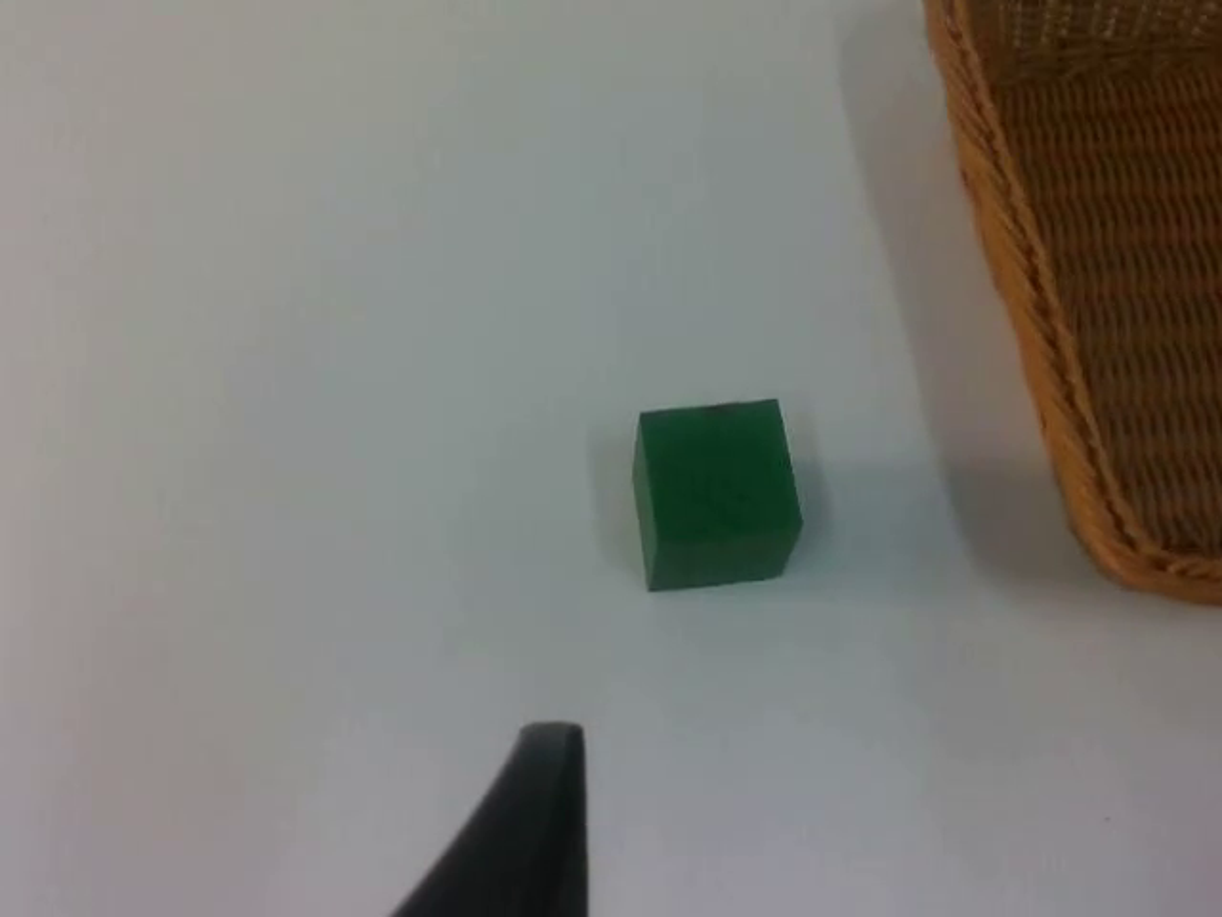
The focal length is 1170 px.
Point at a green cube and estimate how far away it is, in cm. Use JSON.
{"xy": [718, 514], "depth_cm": 37.9}
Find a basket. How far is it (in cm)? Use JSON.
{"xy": [1083, 104], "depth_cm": 51.2}
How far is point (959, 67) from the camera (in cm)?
44.6
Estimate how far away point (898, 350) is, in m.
0.466
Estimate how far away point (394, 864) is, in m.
0.375
